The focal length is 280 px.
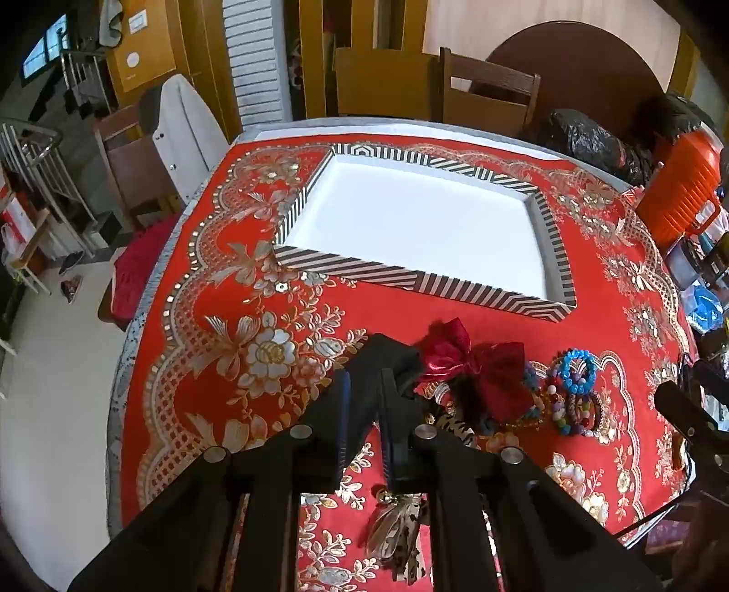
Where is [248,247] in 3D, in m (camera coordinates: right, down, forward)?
(-0.141, -0.070, 0.311)

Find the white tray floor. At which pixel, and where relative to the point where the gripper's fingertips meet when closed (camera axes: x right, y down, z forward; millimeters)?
(410,228), offset (56, -129, 199)

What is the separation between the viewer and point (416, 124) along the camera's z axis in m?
0.517

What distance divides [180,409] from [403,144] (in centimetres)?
53.0

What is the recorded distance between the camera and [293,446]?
0.069 meters

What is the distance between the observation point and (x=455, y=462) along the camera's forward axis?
2.45 inches

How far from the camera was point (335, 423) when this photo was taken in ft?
0.266

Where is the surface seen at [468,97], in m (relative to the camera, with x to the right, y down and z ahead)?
(0.345, -0.698, 0.700)

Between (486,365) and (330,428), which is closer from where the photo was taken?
(330,428)

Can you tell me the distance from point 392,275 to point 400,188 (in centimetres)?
17.6

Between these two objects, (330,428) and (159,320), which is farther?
(159,320)

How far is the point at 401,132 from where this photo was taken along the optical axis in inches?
19.09

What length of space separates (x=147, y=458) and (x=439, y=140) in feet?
2.199

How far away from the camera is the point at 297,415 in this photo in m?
0.217

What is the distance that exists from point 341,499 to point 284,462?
164 mm

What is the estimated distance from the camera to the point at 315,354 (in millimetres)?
247

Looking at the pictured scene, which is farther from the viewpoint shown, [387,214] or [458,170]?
[458,170]

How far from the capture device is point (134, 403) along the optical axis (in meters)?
0.204
